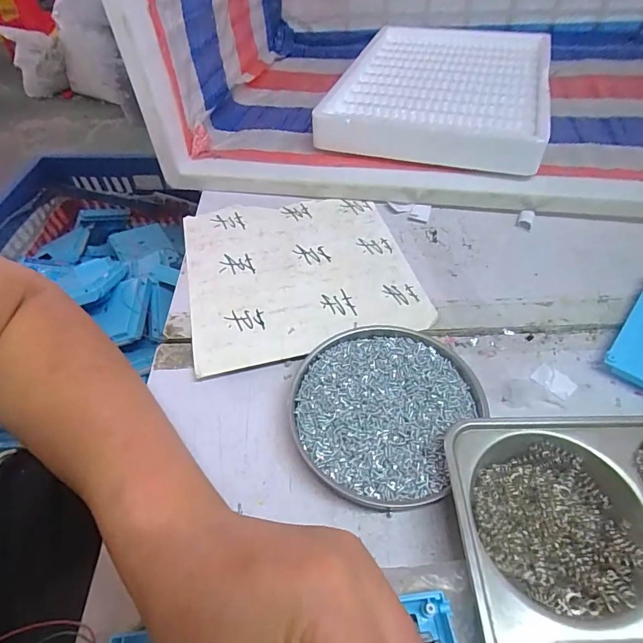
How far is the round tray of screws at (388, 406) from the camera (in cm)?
31.3
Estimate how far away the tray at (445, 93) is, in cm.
57.1
